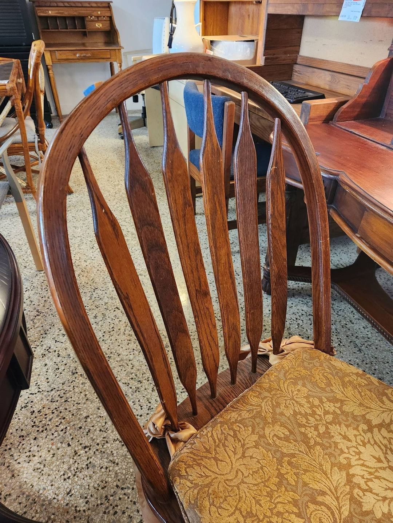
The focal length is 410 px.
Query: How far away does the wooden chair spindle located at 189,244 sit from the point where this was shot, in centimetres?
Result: Approx. 69.1 centimetres
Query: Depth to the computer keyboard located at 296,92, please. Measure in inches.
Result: Approx. 69.8 inches
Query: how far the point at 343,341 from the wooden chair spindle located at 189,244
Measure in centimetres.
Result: Approx. 113.9 centimetres
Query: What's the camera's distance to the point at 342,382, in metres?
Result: Approx. 0.796 metres
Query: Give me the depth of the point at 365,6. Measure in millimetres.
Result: Approx. 1380 millimetres
